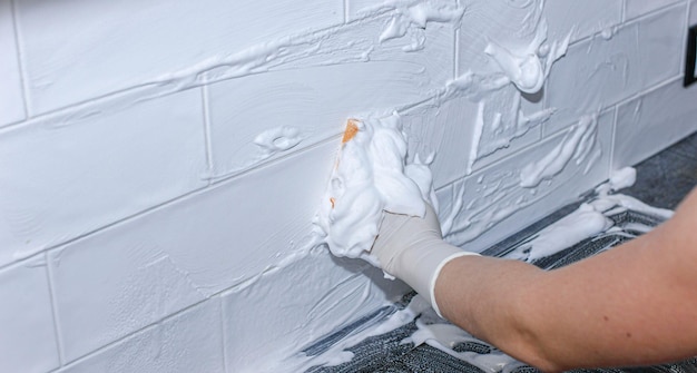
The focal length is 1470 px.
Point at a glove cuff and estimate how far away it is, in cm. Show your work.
Position in the image: (438, 274)
Opposite edges: (430, 302), (460, 252)
Apparent size = sqrt((460 - 430)^2 + (302 - 252)^2) = 58 px
Real size ≈ 6.5 cm
Depth = focal length * real size / apparent size = 1470 * 6.5 / 58 = 164.7 cm
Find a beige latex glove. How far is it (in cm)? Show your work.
Position in the image: (414, 251)
Opposite edges: (385, 212), (441, 316)
Apparent size = sqrt((441 - 385)^2 + (316 - 212)^2) = 118 px
Real size ≈ 14.0 cm
Depth = focal length * real size / apparent size = 1470 * 14.0 / 118 = 174.4 cm
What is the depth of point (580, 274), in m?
1.397
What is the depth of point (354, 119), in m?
1.784
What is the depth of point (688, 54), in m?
2.316
